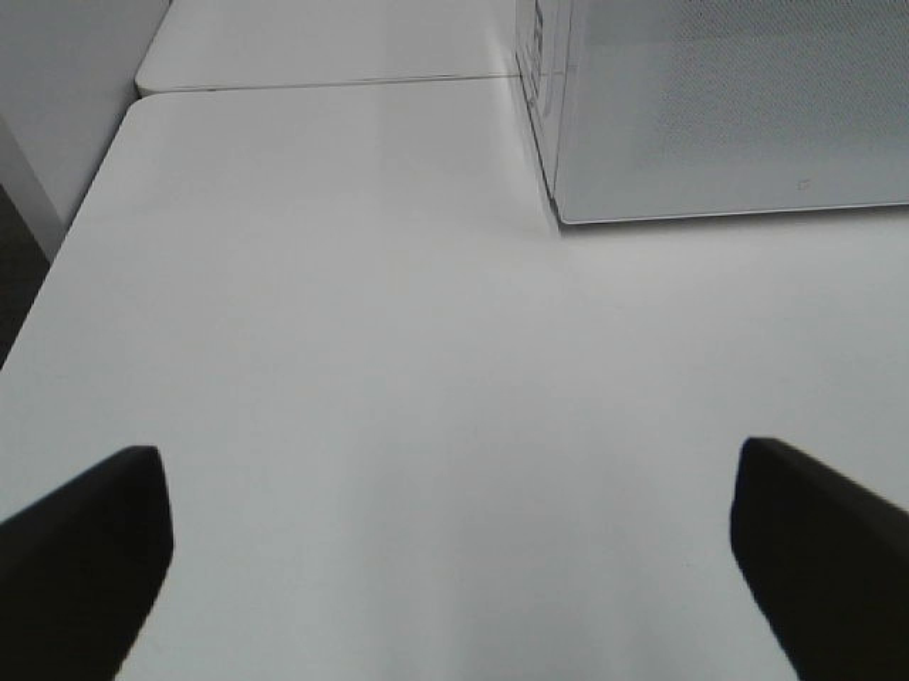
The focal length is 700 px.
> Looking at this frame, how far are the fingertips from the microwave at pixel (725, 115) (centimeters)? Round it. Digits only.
40
